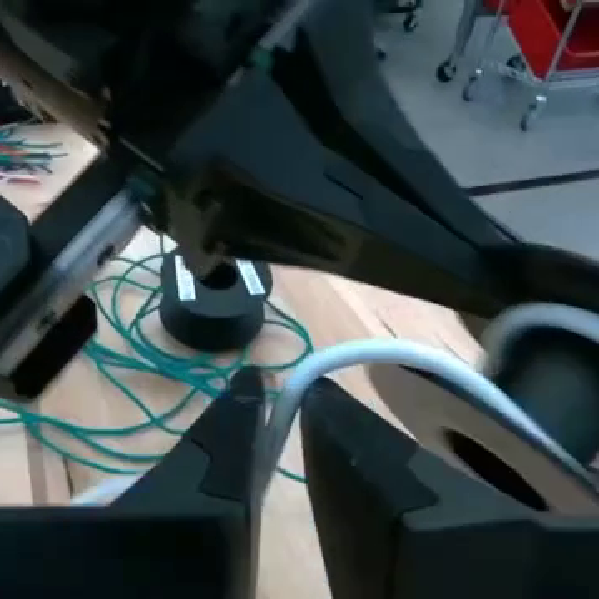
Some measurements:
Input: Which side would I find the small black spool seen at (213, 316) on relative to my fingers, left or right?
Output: left
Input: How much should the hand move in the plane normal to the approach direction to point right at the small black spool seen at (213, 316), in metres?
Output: 0.022 to the left, 0.058 down
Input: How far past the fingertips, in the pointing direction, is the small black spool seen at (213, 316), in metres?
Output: 0.185
